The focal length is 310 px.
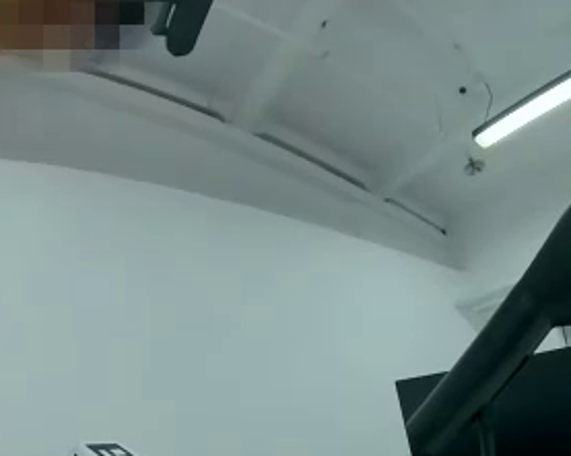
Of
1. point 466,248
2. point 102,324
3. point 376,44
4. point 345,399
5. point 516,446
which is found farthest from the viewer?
point 466,248

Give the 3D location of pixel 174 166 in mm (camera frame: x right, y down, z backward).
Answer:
(-771, -442, -2302)

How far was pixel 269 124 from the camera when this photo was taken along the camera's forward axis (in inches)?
114.44

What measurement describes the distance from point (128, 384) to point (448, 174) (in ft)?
11.073

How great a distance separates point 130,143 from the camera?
2249mm

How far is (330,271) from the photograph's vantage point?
2303mm

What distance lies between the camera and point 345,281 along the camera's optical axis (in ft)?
7.569

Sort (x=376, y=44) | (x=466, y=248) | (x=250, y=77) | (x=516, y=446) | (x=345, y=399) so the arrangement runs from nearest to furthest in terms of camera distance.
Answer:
(x=516, y=446)
(x=345, y=399)
(x=376, y=44)
(x=250, y=77)
(x=466, y=248)

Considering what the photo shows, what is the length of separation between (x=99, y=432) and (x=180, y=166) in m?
1.720

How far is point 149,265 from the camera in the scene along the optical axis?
1723 millimetres

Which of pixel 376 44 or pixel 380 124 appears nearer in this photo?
pixel 376 44

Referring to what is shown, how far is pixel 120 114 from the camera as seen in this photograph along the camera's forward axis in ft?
7.709

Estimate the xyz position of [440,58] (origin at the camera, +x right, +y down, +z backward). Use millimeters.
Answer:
(1090, -1393, -2252)

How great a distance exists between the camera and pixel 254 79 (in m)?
2.668

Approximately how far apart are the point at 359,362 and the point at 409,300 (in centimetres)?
90.2

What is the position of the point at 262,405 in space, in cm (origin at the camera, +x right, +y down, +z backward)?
(-16.3, 91.9, -150.5)

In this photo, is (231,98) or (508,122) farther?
(231,98)

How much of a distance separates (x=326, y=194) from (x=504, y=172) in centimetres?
201.9

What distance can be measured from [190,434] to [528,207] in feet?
12.105

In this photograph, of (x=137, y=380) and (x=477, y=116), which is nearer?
(x=137, y=380)

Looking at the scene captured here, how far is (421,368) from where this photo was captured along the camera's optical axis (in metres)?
2.173

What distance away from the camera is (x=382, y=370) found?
1982 mm

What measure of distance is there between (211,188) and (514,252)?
9.881ft
